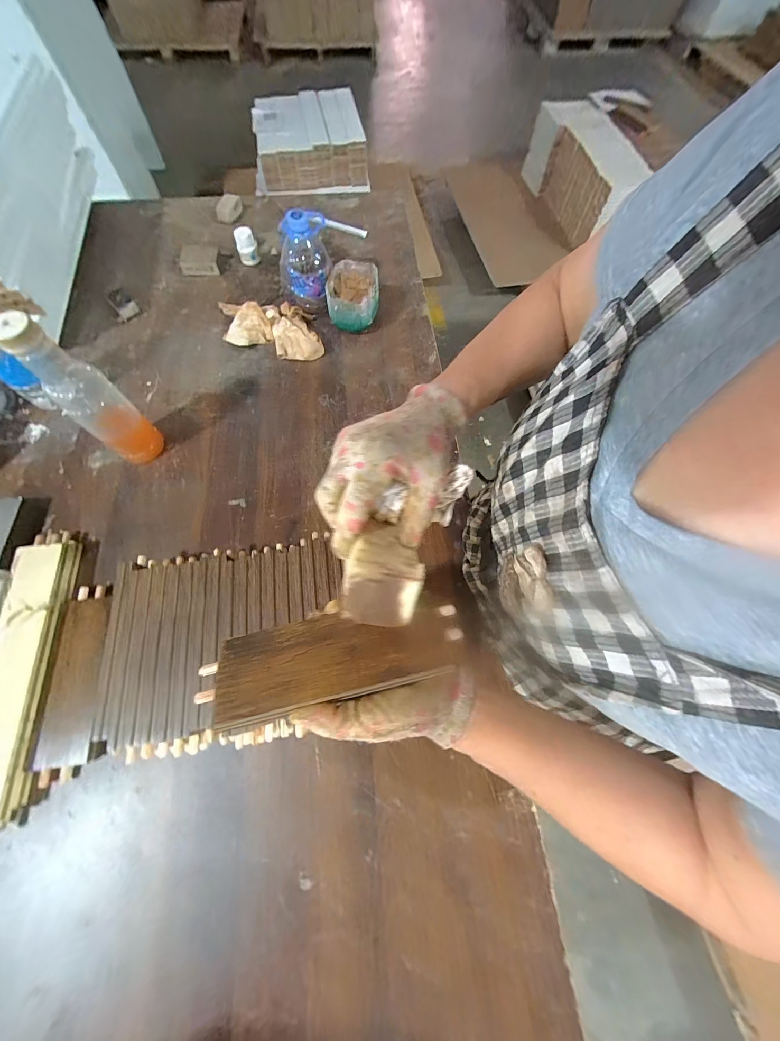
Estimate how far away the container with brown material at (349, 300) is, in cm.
59.3
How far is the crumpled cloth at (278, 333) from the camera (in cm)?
58.8
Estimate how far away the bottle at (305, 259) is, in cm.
57.0
